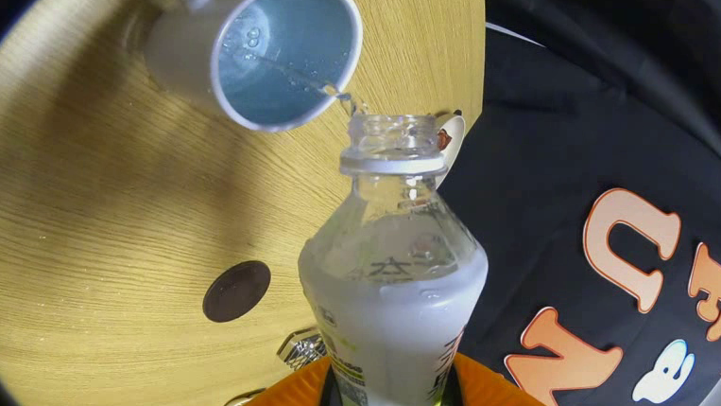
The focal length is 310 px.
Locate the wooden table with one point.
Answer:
(84, 185)

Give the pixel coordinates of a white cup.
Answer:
(253, 52)

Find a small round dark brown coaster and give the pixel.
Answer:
(237,291)

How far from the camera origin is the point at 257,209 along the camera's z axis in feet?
1.021

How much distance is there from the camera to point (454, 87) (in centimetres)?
52.4

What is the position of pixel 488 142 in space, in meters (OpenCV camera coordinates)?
(0.333, -0.190, 0.760)

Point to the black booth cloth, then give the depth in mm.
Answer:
[613,155], 634 mm

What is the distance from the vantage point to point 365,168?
83 millimetres

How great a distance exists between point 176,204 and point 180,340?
0.221m

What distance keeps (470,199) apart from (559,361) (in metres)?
0.493

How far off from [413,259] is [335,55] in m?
0.121

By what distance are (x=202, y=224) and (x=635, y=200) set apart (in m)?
0.911

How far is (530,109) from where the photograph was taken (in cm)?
76.6

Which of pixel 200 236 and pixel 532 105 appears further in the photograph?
pixel 532 105

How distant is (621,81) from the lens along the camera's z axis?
0.600 metres

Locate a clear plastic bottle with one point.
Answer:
(391, 289)

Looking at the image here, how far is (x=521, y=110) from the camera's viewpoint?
0.772 m

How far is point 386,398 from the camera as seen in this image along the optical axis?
9.3cm

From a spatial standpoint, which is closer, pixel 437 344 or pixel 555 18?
pixel 437 344

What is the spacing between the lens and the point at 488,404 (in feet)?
0.255

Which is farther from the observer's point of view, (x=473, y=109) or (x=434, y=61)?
(x=473, y=109)

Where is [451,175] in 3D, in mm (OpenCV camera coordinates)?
(225, -81, 750)
